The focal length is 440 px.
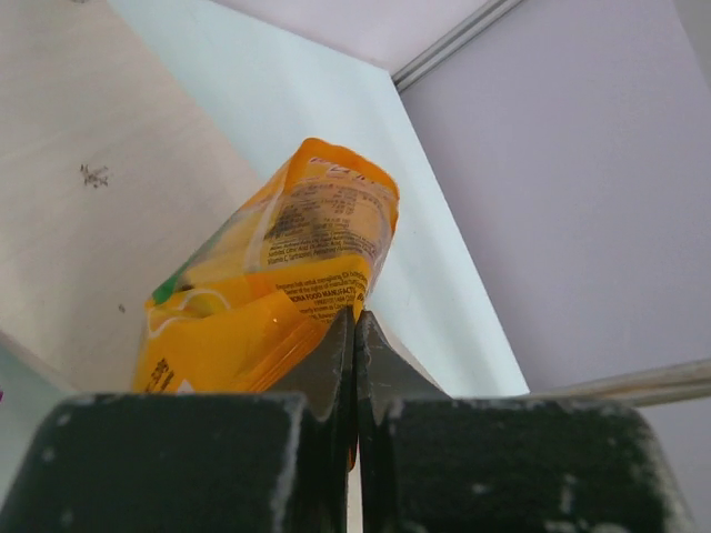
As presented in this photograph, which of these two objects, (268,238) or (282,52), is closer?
(268,238)

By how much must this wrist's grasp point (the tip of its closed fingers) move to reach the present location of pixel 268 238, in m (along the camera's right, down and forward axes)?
(-0.034, -0.030, 0.023)

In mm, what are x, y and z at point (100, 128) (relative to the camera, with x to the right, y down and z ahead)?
(-152, -83, 252)

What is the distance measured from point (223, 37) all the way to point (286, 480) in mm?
548

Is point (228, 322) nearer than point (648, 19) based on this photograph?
Yes

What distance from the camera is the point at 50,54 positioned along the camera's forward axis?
24.5 centimetres

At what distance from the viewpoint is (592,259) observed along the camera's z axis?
0.727 m

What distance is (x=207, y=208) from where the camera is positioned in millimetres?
293

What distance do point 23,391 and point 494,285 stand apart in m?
0.735

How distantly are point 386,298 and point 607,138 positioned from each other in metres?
0.463

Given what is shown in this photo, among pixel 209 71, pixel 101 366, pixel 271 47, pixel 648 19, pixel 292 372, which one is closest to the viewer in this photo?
pixel 292 372

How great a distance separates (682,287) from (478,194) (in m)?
0.356

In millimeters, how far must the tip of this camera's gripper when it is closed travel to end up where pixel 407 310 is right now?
426

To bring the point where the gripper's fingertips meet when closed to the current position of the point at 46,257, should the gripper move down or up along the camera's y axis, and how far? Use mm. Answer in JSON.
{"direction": "up", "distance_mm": 24}

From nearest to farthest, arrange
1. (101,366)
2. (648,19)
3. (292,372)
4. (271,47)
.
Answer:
(292,372), (101,366), (271,47), (648,19)

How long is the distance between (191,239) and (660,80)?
71.9cm

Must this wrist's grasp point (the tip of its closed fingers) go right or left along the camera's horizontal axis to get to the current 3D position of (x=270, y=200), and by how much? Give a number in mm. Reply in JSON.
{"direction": "left", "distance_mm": 37}

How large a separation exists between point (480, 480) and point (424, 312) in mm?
583

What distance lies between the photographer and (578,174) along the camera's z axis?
0.718 metres

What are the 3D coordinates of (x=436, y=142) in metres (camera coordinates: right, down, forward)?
(0.147, -0.245, 0.833)

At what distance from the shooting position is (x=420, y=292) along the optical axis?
618mm

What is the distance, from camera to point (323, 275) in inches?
5.97

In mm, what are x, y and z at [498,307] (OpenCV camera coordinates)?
(263, 70, 823)

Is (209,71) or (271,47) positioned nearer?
(209,71)

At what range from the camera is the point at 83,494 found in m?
0.030

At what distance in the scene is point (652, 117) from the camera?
0.655 m

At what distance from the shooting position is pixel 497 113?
2.523 ft
